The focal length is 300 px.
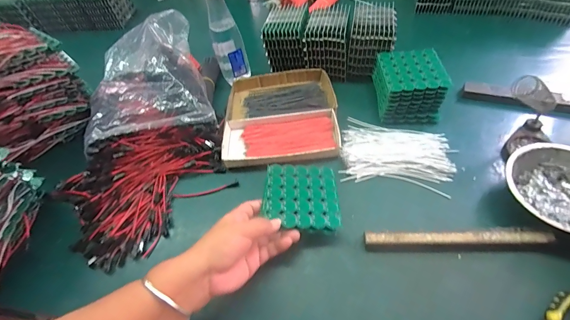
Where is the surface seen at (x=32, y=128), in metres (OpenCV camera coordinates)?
(-0.437, -0.054, 0.527)

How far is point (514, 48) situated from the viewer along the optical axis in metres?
0.58

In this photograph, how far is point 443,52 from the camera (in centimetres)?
60.4

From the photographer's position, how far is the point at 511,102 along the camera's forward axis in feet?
1.54

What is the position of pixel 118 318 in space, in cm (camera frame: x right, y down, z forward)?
(-14.6, 14.0, 26.2)

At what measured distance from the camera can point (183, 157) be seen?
47.4 cm

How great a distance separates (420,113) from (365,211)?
0.20 meters

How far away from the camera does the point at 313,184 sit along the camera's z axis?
0.41 metres

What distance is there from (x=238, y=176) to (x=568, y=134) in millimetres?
505

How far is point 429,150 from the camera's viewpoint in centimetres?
43.6

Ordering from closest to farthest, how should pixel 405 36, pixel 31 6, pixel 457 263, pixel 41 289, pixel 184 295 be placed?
1. pixel 184 295
2. pixel 457 263
3. pixel 41 289
4. pixel 405 36
5. pixel 31 6

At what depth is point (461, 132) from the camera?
1.535 ft

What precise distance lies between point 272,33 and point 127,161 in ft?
1.13

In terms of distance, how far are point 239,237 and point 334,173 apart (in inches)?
7.01

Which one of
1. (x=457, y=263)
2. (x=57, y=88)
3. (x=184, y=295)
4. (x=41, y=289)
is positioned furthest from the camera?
(x=57, y=88)

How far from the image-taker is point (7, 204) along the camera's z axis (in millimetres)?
402

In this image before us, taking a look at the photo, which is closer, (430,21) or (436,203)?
(436,203)

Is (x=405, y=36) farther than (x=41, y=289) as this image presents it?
Yes

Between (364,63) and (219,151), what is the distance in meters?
0.31

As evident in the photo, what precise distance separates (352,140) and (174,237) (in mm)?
304

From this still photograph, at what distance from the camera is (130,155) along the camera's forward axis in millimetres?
480

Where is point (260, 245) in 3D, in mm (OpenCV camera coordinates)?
(-29, 104, 357)

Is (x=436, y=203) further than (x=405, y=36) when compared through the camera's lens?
No
